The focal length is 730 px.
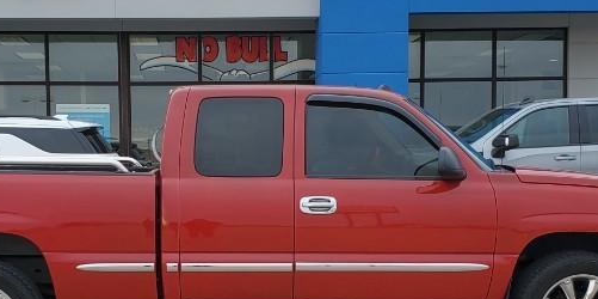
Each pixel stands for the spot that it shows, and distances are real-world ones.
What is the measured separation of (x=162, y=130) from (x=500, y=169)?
7.67ft

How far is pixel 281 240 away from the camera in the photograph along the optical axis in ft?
15.4

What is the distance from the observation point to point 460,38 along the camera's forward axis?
15.8 m

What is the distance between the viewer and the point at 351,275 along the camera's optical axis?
473 cm

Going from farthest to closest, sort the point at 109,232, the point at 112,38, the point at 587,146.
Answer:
the point at 112,38
the point at 587,146
the point at 109,232

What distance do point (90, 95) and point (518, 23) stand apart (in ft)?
30.0

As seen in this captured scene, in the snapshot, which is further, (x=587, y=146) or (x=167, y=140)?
(x=587, y=146)

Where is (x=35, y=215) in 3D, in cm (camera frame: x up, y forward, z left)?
(-42, 459, 169)

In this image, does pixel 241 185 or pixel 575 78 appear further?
pixel 575 78

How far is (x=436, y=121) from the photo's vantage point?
5090mm

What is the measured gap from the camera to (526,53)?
628 inches

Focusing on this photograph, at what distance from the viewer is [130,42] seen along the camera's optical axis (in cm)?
1531

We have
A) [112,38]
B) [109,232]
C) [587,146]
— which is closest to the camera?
[109,232]

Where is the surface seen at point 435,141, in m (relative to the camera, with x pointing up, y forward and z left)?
(0.05, 4.95, -0.90)

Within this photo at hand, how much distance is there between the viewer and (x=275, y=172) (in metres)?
4.79

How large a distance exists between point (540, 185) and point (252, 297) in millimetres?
2022

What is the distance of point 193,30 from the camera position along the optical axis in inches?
601

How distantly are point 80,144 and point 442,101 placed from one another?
30.9ft

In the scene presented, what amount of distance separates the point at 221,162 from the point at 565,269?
236 cm

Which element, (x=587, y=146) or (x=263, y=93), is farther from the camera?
(x=587, y=146)

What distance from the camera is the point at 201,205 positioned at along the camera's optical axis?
15.3ft

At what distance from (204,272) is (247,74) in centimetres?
1114

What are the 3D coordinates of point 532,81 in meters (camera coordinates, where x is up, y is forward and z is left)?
(1.42, 15.91, -4.93)
